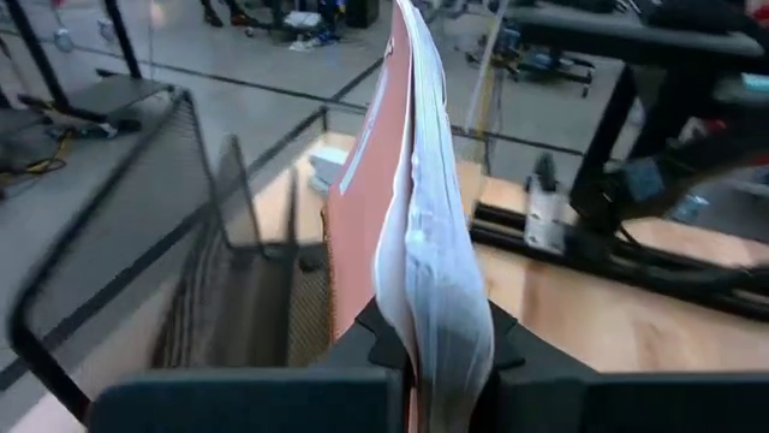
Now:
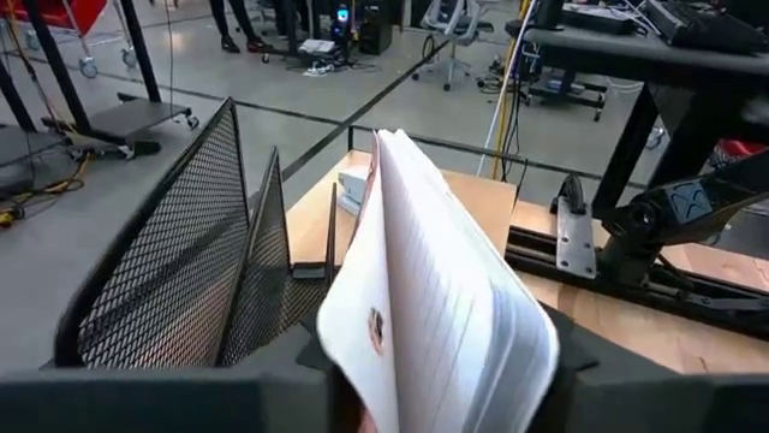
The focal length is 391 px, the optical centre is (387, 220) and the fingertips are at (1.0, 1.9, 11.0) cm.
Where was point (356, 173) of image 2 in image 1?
[329, 156]
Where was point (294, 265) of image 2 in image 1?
[264, 245]
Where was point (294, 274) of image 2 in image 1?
[264, 254]
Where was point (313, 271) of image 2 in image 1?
[279, 250]
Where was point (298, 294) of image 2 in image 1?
[266, 272]
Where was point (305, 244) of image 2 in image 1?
[276, 225]
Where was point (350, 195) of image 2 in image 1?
[320, 176]
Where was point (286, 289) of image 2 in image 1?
[255, 268]
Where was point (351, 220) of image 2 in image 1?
[319, 199]
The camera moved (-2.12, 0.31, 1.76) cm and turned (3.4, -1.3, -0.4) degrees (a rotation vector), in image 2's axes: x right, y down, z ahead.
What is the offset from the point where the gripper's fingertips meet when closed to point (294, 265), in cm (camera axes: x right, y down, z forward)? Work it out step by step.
In image 1: (264, 245)
Lens distortion: small, but the point shifts too little to triangulate reliably
Depth by eye ≈ 30.7 cm
Right of the camera = (x − centre x) × depth / focal length = (294 − 387) × 30.7 / 391 = -7.3 cm
Down from the camera = (y − centre y) × depth / focal length = (265 − 220) × 30.7 / 391 = 3.5 cm
Offset = (right, down, depth) − fingertips = (-7.3, 3.5, 30.7) − (1.0, 1.9, 11.0) = (-8.3, 1.6, 19.7) cm
If I closed now, would that point be between the fingertips? no
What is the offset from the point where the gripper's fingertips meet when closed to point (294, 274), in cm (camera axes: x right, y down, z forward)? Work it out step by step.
In image 1: (264, 254)
Lens distortion: small
Without the rotation = (264, 254) rotated by (-3.4, 1.3, 0.4) degrees = (273, 276)
Parallax in x = 273 − 294 = -21 px
Pixels from centre = 273 − 387 = -114 px
Depth = (focal length × move right − pixels from centre × move ahead) / parallax = (391 × (-2.12) − (-114) × 1.76) / (-21) = (-828.92 − (-200.64)) / (-21) = -628.28 / (-21) = 29.9 cm
Right of the camera = (x − centre x) × depth / focal length = (294 − 387) × 29.9 / 391 = -7.1 cm
Down from the camera = (y − centre y) × depth / focal length = (274 − 220) × 29.9 / 391 = 4.1 cm
Offset = (right, down, depth) − fingertips = (-7.1, 4.1, 29.9) − (1.0, 1.9, 11.0) = (-8.1, 2.2, 18.9) cm
If I closed now, would that point be between the fingertips? no
